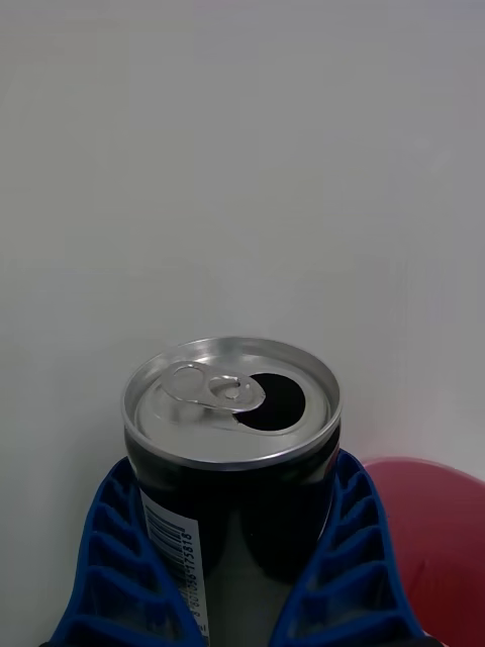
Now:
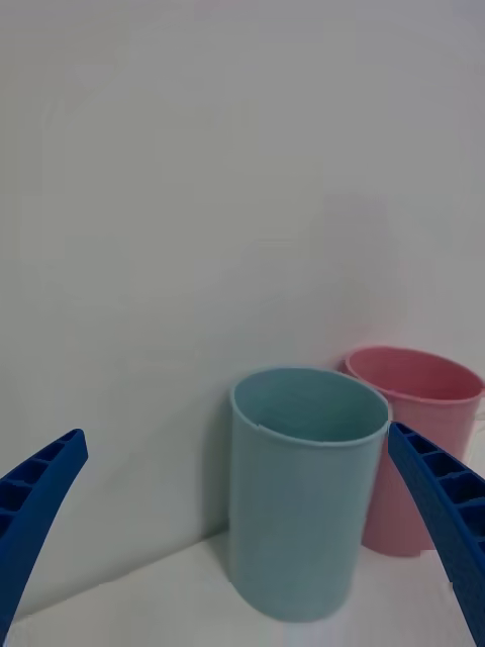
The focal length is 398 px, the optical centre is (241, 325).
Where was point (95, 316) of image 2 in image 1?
out of view
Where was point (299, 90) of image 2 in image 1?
out of view
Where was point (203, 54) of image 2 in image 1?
out of view
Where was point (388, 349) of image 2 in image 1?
[400, 459]
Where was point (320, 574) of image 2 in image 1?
out of view
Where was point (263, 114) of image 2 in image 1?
out of view
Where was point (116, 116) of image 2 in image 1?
out of view
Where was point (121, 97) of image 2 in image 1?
out of view
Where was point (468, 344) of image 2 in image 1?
out of view
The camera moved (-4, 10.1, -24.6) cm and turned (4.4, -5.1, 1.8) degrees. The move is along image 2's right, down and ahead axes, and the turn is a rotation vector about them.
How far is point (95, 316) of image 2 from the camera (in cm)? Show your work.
Match in image 1: out of view, so can't triangulate
Depth ≈ 35.9 cm
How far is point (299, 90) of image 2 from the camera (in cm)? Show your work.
Match in image 1: out of view, so can't triangulate
Depth ≈ 40.1 cm
